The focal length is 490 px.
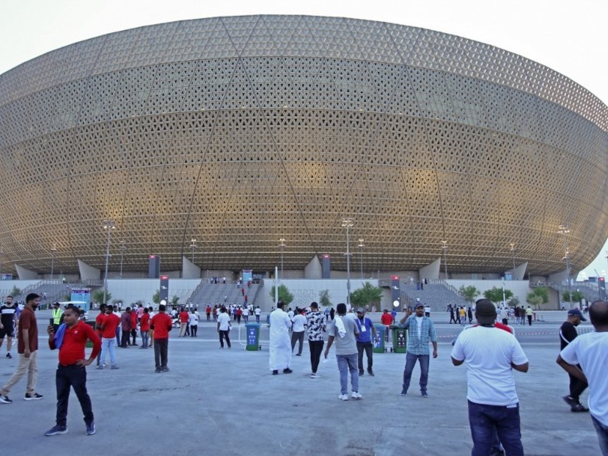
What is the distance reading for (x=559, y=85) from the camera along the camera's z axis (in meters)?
49.3

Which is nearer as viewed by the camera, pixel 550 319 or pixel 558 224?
pixel 550 319

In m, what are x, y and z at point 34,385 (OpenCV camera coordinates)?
(-3.68, 2.15, 6.67)

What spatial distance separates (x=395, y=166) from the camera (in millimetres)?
42656

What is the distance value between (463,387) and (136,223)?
41.1 m

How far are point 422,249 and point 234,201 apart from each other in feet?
60.4

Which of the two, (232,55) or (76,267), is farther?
(76,267)

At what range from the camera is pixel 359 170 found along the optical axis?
138ft

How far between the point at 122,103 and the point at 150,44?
18.5 ft

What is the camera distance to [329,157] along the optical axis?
136 ft

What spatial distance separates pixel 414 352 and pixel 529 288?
1845 inches

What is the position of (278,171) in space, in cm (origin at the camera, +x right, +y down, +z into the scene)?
(-217, -478, 4144)

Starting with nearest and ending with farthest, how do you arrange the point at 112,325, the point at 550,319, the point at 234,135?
the point at 112,325 < the point at 550,319 < the point at 234,135

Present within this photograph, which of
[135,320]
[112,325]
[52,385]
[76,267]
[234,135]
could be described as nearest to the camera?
[52,385]

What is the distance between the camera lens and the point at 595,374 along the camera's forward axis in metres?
3.04

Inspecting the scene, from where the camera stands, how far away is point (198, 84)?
4100 centimetres

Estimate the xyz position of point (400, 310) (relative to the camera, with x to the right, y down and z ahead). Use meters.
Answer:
(8.24, 7.08, 42.44)

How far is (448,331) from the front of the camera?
22.2 metres

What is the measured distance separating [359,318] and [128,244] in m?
40.8

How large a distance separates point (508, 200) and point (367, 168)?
49.4 ft

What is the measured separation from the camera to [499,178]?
4610cm

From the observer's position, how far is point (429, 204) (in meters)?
44.6
